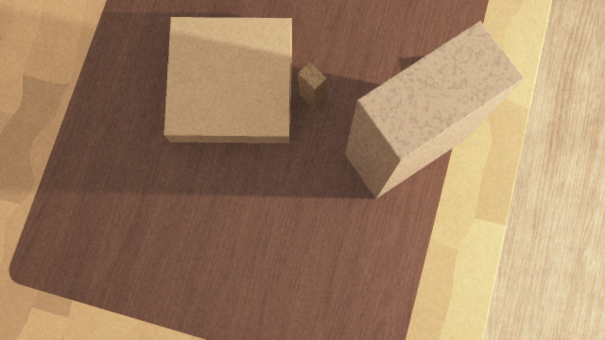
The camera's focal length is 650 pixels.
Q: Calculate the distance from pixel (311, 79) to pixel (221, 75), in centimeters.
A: 10.5 centimeters
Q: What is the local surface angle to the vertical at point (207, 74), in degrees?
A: 90°
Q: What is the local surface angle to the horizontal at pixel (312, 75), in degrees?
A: 0°
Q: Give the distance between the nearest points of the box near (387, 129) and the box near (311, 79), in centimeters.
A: 5.9 centimeters
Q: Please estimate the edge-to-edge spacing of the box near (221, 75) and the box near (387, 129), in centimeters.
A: 6.0 centimeters
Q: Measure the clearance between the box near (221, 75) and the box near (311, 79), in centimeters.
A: 0.9 centimeters
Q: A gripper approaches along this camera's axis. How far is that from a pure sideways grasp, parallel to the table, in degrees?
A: 79°
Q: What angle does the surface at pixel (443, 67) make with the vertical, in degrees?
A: 90°
